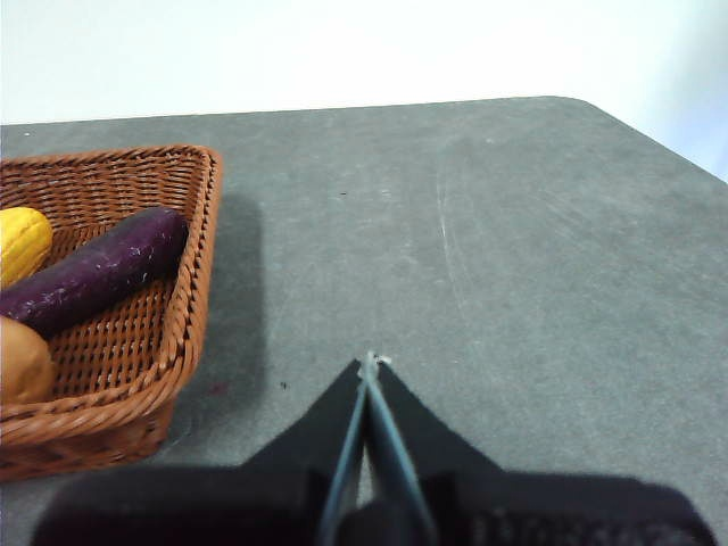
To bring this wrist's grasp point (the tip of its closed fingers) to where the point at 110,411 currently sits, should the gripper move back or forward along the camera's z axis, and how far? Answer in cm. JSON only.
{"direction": "forward", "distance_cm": 7.1}

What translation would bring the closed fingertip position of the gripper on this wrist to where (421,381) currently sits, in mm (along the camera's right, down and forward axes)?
(26, 33, 167)

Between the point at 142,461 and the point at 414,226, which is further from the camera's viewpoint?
the point at 414,226

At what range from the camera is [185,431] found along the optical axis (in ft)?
0.859

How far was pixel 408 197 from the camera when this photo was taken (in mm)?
483

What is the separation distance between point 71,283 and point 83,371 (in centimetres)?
5.1

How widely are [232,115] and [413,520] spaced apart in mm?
689

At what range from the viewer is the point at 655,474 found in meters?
0.242

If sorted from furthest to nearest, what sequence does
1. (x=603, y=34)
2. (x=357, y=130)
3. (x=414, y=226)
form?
(x=603, y=34), (x=357, y=130), (x=414, y=226)

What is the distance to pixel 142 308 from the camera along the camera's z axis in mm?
322

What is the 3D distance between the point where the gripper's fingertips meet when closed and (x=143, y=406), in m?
0.119

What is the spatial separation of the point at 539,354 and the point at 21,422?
258mm

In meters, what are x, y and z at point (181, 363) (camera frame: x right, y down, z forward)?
(-0.079, 0.038, 0.213)

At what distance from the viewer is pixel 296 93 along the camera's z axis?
2.273 feet

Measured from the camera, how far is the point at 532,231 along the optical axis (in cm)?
43.0

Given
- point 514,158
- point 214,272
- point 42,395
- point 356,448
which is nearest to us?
point 356,448

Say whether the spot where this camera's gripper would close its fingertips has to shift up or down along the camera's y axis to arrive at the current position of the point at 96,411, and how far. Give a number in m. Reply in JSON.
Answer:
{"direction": "down", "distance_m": 0.023}

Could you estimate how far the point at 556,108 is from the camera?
2.354 ft

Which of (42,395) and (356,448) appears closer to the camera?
(356,448)

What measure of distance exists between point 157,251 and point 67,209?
0.128m

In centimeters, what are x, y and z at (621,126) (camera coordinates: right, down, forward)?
(31.4, -18.3, 65.1)

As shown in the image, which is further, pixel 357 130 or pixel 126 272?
pixel 357 130

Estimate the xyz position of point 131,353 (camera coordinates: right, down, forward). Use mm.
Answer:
(-137, 46, 291)

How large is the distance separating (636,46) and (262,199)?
23.31 inches

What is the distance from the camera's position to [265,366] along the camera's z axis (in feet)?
0.983

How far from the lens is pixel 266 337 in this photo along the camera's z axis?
1.055 ft

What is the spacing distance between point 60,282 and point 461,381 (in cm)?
23.2
